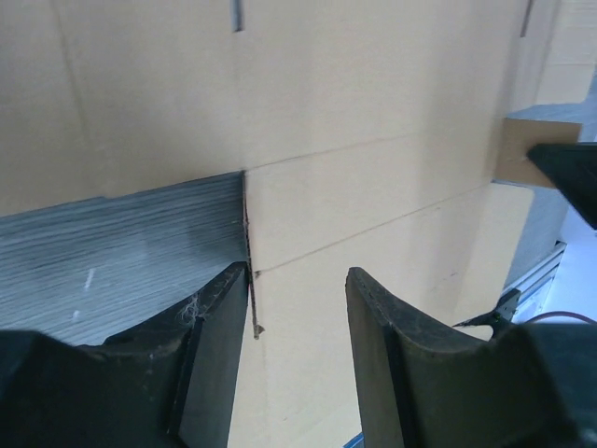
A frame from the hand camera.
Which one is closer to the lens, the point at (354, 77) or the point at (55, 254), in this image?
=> point at (55, 254)
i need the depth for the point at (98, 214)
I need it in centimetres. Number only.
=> 14.5
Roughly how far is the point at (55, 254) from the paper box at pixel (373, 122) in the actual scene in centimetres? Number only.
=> 17.8
